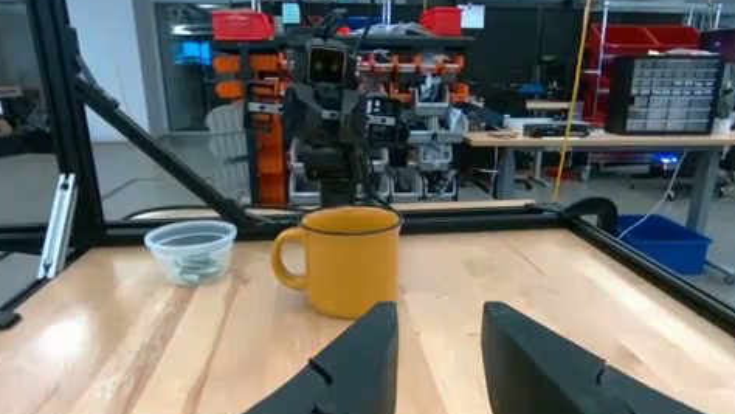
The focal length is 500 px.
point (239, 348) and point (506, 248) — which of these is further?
point (506, 248)

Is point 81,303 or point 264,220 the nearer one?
point 81,303

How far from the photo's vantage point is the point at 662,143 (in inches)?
94.17

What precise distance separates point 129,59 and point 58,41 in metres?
4.83

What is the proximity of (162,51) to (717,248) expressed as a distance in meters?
4.96

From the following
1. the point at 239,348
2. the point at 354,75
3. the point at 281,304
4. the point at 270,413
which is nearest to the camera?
the point at 270,413

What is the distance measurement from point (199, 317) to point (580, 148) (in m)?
2.15

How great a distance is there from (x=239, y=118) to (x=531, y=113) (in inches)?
86.01

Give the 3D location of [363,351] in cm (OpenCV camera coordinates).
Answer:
(-0.1, 2.3, 7.9)

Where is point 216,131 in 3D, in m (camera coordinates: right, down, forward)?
(-0.800, -0.400, 2.722)

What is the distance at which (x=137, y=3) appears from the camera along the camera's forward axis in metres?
4.94

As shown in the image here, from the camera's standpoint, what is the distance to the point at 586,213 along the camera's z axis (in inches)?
30.90

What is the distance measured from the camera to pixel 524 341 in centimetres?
8.2

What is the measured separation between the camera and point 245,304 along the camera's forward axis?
0.55m

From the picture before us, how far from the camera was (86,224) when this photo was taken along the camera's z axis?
71.5cm

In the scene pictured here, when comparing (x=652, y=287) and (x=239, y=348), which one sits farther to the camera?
(x=652, y=287)

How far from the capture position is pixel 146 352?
0.45 metres

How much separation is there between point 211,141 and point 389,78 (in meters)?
1.03

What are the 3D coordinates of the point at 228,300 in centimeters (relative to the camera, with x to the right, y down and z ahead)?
(-15.3, 10.3, 55.5)

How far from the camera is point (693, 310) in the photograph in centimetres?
50.5

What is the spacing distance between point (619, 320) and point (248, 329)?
37.4 centimetres

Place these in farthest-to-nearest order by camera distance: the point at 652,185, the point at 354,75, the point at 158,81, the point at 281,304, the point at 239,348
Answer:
the point at 158,81 → the point at 652,185 → the point at 354,75 → the point at 281,304 → the point at 239,348

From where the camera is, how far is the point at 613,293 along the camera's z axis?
55.5 centimetres
